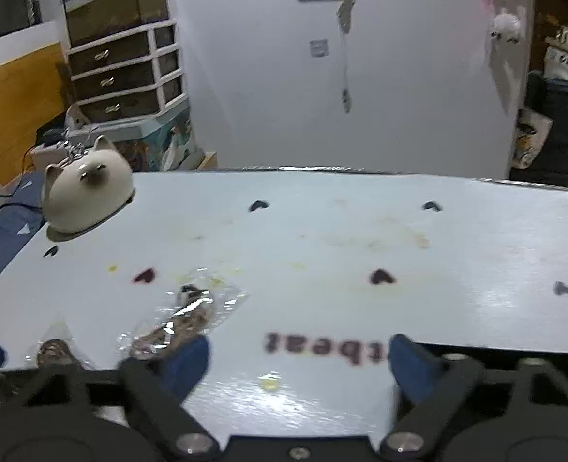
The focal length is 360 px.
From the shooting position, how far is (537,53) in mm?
2277

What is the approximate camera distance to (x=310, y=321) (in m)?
0.361

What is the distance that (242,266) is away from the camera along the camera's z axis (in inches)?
17.44

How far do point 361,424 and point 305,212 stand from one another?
322mm

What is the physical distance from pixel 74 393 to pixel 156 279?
0.389 m

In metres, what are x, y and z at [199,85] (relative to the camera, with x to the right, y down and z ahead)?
(-0.305, -0.520, 1.195)

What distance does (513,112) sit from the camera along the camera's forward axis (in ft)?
3.239

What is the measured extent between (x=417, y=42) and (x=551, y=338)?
967mm

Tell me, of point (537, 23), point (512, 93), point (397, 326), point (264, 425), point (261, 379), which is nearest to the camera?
point (264, 425)

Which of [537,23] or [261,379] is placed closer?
[261,379]

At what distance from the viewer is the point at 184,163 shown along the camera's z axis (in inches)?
48.90

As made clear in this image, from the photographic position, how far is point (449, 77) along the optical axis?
0.985m

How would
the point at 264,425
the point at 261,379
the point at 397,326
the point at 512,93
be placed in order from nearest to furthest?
the point at 264,425 < the point at 261,379 < the point at 397,326 < the point at 512,93

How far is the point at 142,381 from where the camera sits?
7.5 centimetres

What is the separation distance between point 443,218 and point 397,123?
743mm

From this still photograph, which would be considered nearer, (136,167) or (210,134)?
(136,167)

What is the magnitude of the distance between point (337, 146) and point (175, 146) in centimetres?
55.7

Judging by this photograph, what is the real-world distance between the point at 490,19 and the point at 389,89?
419 mm

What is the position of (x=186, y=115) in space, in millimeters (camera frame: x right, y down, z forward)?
(-355, -420, 1236)

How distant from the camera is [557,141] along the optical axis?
3.329 ft

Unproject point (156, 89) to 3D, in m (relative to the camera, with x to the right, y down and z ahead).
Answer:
(-0.391, -0.434, 0.998)

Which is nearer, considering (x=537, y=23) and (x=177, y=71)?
(x=177, y=71)

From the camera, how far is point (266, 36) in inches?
41.20
